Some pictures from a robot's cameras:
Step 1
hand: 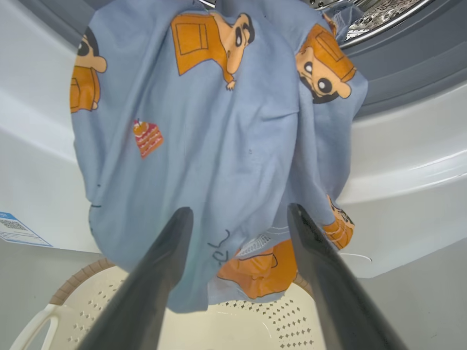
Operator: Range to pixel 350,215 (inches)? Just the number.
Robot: 9.0
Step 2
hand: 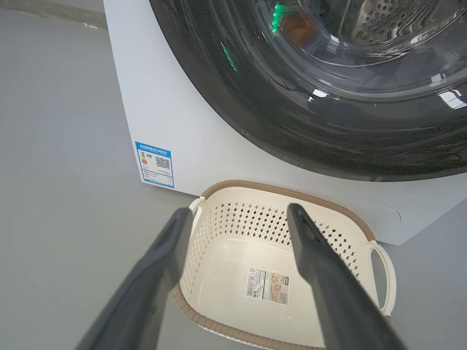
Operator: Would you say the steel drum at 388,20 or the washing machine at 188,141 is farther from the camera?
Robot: washing machine
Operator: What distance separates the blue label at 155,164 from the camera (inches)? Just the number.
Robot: 18.8
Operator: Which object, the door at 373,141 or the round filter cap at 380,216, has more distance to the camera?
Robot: round filter cap
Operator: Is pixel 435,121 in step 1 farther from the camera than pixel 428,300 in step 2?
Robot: No.
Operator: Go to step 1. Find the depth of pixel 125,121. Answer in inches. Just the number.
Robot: 5.0
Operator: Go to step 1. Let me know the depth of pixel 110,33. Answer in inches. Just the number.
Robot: 5.0
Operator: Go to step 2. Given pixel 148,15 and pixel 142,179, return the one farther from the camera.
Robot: pixel 142,179
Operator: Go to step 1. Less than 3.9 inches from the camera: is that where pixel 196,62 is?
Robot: No.
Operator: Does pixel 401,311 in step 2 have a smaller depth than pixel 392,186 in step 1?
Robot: No.
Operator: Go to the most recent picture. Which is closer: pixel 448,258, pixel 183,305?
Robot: pixel 183,305
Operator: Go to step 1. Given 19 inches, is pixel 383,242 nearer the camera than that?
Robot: Yes.
